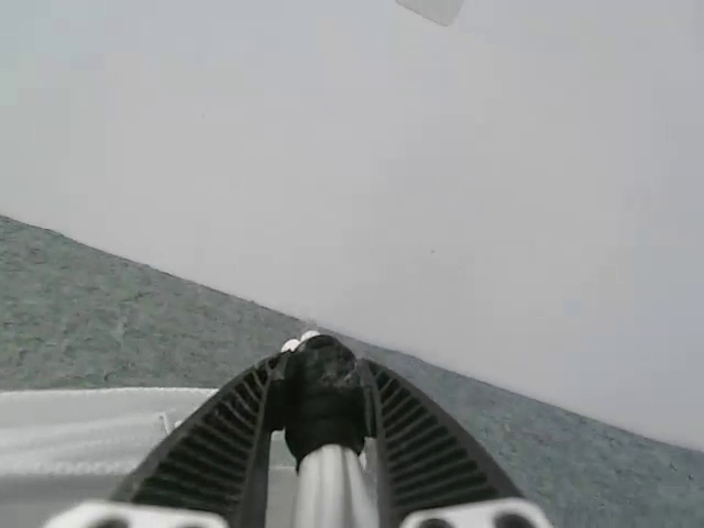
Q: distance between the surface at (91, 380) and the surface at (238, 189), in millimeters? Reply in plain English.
The straight-line distance between the surface at (91, 380) and the surface at (238, 189) is 217 millimetres.
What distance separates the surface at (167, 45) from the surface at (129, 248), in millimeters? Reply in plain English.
Going straight from the surface at (167, 45) to the surface at (129, 248) covers 209 millimetres.
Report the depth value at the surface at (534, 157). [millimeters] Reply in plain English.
The distance from the camera to the surface at (534, 157) is 448 millimetres.
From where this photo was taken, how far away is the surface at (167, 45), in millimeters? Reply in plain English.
Measured from the camera, the surface at (167, 45) is 449 millimetres away.
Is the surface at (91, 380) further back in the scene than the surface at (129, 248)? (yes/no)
no
